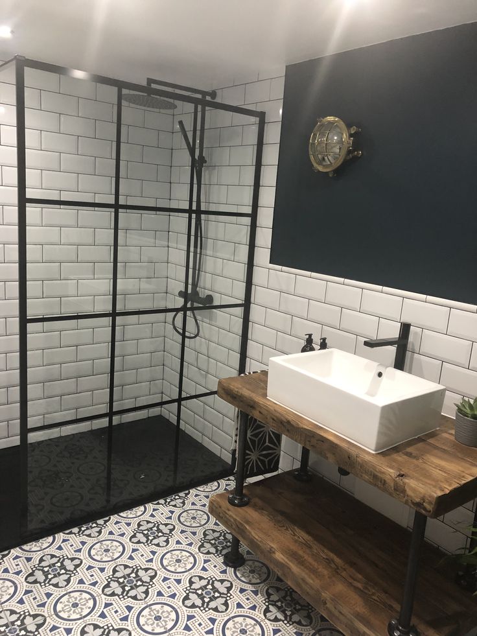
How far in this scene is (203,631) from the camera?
85.3 inches

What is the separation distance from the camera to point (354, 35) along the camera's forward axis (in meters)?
2.26

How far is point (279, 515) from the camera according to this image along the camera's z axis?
8.02 ft

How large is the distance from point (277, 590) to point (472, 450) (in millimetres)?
1212

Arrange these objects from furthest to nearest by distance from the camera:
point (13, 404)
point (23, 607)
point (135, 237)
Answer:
1. point (13, 404)
2. point (135, 237)
3. point (23, 607)

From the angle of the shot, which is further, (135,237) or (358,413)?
(135,237)

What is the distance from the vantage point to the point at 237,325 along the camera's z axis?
3.25m

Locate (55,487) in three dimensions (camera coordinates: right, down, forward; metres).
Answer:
(-0.98, 0.91, 2.73)

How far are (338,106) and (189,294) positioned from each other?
1.28 m

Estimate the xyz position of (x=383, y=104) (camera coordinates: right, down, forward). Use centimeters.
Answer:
(67, -99, 235)

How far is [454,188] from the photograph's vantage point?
212cm

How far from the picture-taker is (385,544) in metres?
2.26

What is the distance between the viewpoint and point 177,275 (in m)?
2.88

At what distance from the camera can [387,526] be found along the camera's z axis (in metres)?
2.39

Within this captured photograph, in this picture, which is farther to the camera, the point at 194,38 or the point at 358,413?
the point at 194,38

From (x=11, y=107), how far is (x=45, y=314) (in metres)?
1.30

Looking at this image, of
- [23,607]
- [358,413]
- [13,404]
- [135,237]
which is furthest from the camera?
[13,404]

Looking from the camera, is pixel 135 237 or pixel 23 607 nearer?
pixel 23 607

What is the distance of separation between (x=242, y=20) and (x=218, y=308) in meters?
1.56

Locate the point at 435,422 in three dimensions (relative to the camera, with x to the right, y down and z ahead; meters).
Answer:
(0.77, 0.41, 1.99)

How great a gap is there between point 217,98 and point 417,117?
1.53 m

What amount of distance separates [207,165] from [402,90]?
109 centimetres

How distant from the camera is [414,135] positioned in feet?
7.35
